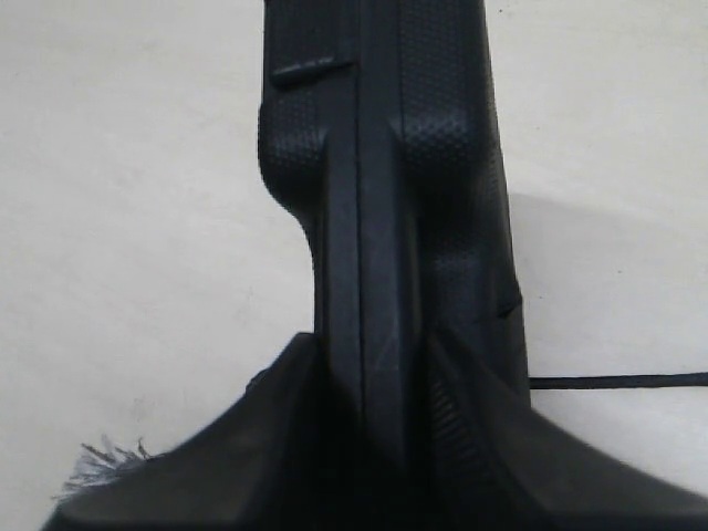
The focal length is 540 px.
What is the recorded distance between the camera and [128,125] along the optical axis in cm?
43.1

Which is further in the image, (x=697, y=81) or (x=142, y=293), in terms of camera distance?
(x=142, y=293)

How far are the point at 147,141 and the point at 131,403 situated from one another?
0.193 m

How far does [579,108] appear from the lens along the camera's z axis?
0.322 metres

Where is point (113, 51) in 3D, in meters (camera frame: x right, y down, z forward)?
(-0.201, -0.159, 0.462)

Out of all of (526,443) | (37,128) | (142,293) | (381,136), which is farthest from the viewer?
(37,128)

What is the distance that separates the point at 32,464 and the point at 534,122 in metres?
0.390

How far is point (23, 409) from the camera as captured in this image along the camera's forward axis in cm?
38.0

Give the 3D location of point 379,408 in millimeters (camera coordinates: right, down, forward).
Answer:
(5, 30, 96)

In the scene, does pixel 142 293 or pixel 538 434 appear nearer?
pixel 538 434

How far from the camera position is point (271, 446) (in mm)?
71

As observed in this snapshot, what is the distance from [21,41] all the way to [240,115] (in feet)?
0.861

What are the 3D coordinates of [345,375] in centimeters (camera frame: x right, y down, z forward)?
(-0.1, 2.4, 9.9)

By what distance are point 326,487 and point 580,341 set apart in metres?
0.230

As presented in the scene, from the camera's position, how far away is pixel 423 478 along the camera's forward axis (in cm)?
9.6

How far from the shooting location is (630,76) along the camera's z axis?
318 millimetres

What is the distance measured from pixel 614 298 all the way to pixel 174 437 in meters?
0.270

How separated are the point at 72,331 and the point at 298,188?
0.334 metres

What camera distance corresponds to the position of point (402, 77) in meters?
0.111

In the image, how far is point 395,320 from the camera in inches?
3.91

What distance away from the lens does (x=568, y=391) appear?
0.288 meters

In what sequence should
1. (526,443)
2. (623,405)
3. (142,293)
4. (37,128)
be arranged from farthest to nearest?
1. (37,128)
2. (142,293)
3. (623,405)
4. (526,443)
